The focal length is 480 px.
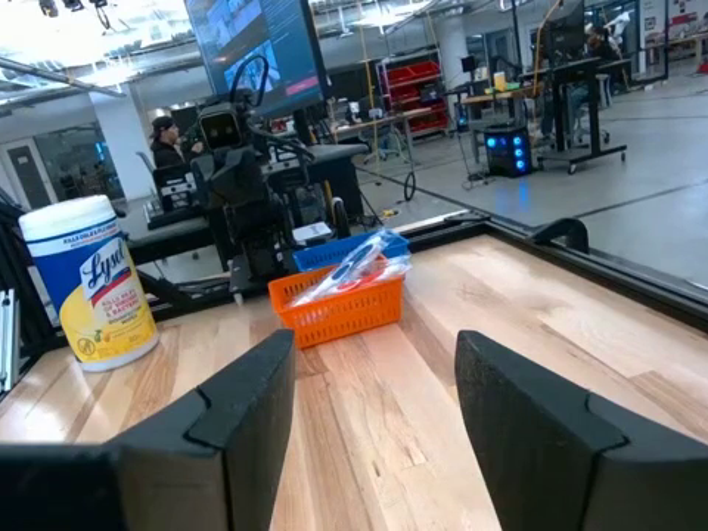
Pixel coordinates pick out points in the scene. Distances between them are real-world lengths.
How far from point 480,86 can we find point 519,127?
0.818m

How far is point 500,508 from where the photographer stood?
0.280 ft

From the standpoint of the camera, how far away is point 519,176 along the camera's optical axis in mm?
4822

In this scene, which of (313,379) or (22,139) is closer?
(313,379)

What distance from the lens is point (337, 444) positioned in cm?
37.9

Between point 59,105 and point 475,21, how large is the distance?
14.312 ft

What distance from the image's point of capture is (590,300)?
51.6 cm

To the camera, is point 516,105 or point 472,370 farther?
point 516,105

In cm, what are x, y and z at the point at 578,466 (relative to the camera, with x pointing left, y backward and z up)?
(-2.9, -6.3, -2.6)

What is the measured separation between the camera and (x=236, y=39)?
1.220m

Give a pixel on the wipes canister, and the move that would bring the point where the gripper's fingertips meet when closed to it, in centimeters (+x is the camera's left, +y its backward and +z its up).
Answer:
(95, 280), offset (31.7, -45.2, 0.0)

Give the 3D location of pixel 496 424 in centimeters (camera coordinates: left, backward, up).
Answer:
(-2.5, -8.5, -2.8)

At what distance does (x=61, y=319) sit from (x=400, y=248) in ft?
1.411

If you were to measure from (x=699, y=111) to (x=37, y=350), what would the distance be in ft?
21.376

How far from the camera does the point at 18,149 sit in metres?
4.412

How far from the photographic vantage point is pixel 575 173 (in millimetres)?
4409

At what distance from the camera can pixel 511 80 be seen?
5032mm

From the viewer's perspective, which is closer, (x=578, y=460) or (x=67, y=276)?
(x=578, y=460)
